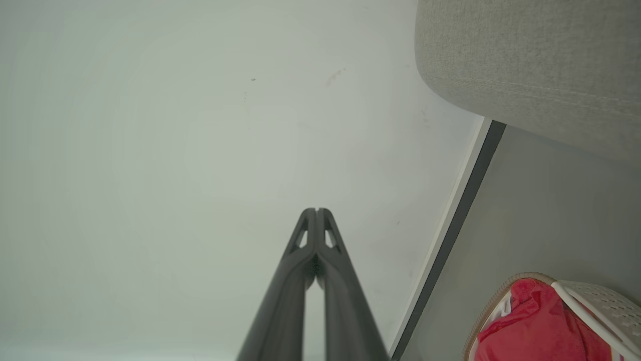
Input: At what distance from the camera does pixel (246, 80) appear? (Unit: centimeters) Digits only.
Output: 50.3
Input: Next, the distance between pixel (246, 80) and pixel (124, 180). (Unit: centimeters) Digits only.
Output: 39.1
Input: I want to know how far pixel (290, 130) is from the camera. (Unit: centimeters) Digits only.
Output: 55.2
Input: How far into the scene is pixel (535, 292), counting from the camera? (Unit: centimeters) Digits only.
Output: 34.2
Input: Determine whether pixel (94, 124) is positioned at a distance of less than 30 cm from the camera.
Output: No
Input: Looking at this photo, what's the depth of pixel (483, 341)? (Unit: centimeters) Digits only.
Output: 41.9
Input: What distance is pixel (124, 180) from the camera at? (Unit: centimeters) Digits only.
Output: 58.7
